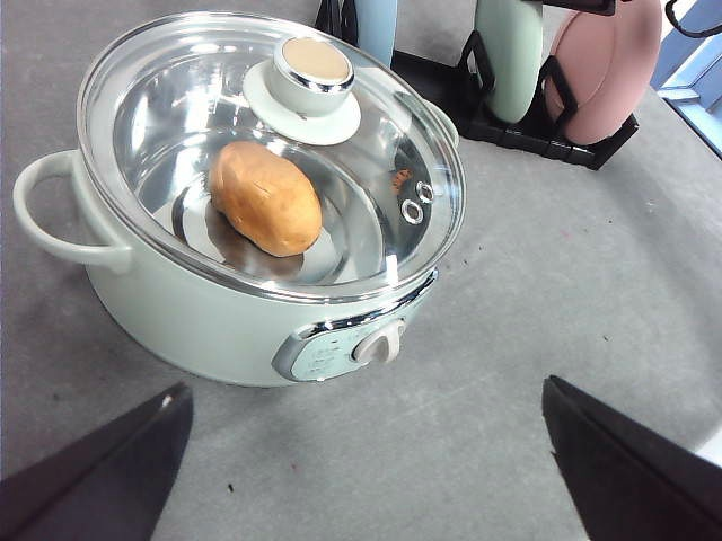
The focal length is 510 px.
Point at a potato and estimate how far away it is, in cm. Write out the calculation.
Pixel: (262, 192)
Opposite edges: (216, 160), (318, 237)
Span in the image = √((318 - 216)² + (237 - 160)²) = 128 px
Real span ≈ 8.9 cm
Depth = focal length × real span / span in the image = 510 × 8.9 / 128 = 35.5 cm
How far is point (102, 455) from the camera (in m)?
0.089
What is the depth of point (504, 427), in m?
0.434
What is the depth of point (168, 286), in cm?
27.2
